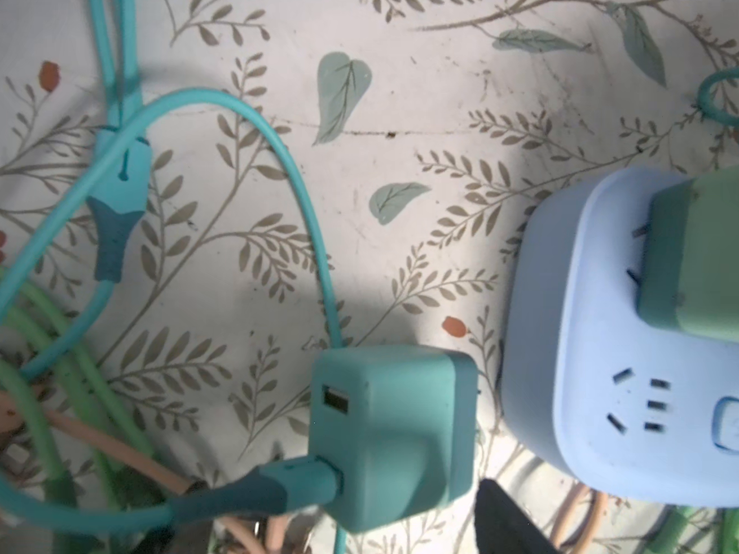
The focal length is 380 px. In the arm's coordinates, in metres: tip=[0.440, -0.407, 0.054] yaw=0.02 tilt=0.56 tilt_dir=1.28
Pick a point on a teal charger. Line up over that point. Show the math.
Teal charger: pixel (392, 433)
Spot straight below the gripper: (338, 505)
Gap right in the image: about 0.012 m
Gap up in the image: about 0.017 m
Image right, in the arm's axes = (cos(yaw), sin(yaw)) = (cos(0.02), sin(0.02)) = (1.000, 0.020)
Image up, in the arm's axes = (-sin(yaw), cos(yaw)) = (-0.020, 1.000)
Move = gap right * image right + gap up * image up = 0.012 * (1.000, 0.020) + 0.017 * (-0.020, 1.000) = (0.012, 0.017) m
Target = tip + move = (0.440, -0.407) + (0.012, 0.017) = (0.452, -0.390) m
Length of the move = sqrt(0.012^2 + 0.017^2) = 0.021 m
Lined up before moving (within 0.02 m)? 0.021 >= 0.02, so no
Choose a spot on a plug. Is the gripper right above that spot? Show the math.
Plug: pixel (117, 198)
Spot straight below the gripper: (338, 505)
Gap right in the image: about -0.059 m
Gap up in the image: about 0.074 m
Image right, in the arm's axes = (cos(yaw), sin(yaw)) = (cos(0.02), sin(0.02)) = (1.000, 0.020)
Image up, in the arm's axes = (-sin(yaw), cos(yaw)) = (-0.020, 1.000)
Move = gap right * image right + gap up * image up = -0.059 * (1.000, 0.020) + 0.074 * (-0.020, 1.000) = (-0.060, 0.073) m
Target = tip + move = (0.440, -0.407) + (-0.060, 0.073) = (0.380, -0.334) m
Length of the move = sqrt((-0.060)^2 + 0.073^2) = 0.094 m
Lined up (within 0.02 m)? 0.094 >= 0.02, so no
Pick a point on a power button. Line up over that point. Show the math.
Power button: pixel (734, 409)
Spot straight below the gripper: (338, 505)
Gap right in the image: about 0.131 m
Gap up in the image: about 0.014 m
Image right, in the arm's axes = (cos(yaw), sin(yaw)) = (cos(0.02), sin(0.02)) = (1.000, 0.020)
Image up, in the arm's axes = (-sin(yaw), cos(yaw)) = (-0.020, 1.000)
Move = gap right * image right + gap up * image up = 0.131 * (1.000, 0.020) + 0.014 * (-0.020, 1.000) = (0.131, 0.017) m
Target = tip + move = (0.440, -0.407) + (0.131, 0.017) = (0.571, -0.390) m
Length of the move = sqrt(0.131^2 + 0.017^2) = 0.132 m
Lined up before moving (within 0.02 m)? 0.132 >= 0.02, so no
